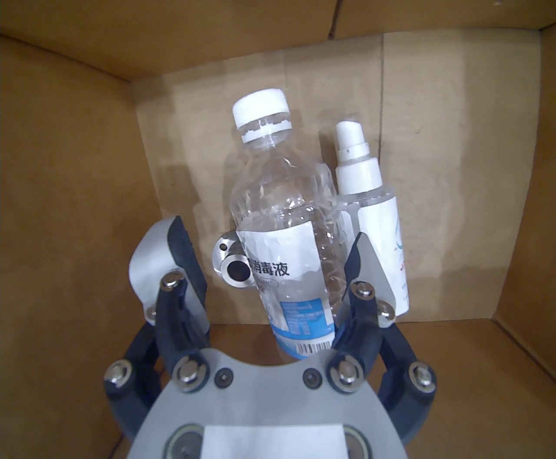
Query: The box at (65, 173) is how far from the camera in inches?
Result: 4.2 inches
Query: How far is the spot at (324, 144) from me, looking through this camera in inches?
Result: 5.9 inches
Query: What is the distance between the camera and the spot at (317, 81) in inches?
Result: 5.5 inches
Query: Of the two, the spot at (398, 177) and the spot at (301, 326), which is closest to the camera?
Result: the spot at (301, 326)
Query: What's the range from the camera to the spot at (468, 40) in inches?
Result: 4.6 inches
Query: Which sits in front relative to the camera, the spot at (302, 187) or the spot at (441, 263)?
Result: the spot at (302, 187)
